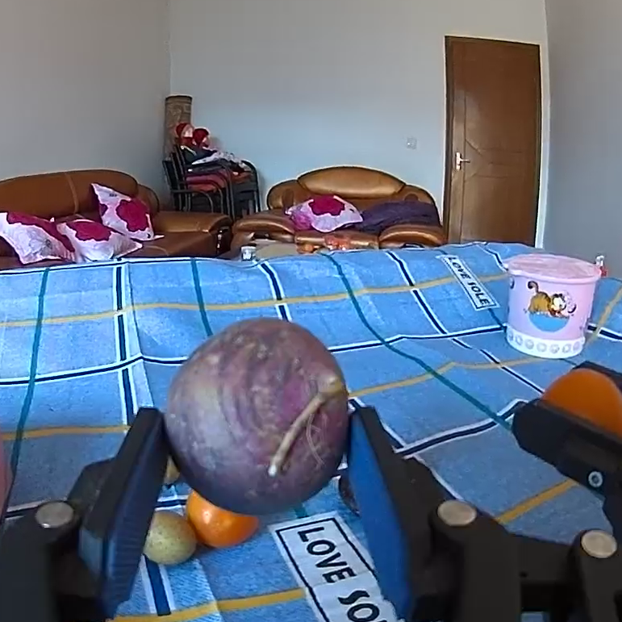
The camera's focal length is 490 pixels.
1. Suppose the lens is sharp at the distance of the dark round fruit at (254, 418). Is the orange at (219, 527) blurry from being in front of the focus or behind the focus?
behind the focus
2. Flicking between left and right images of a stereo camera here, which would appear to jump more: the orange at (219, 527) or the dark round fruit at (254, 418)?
the dark round fruit
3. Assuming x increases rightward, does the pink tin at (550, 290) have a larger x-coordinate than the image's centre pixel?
yes
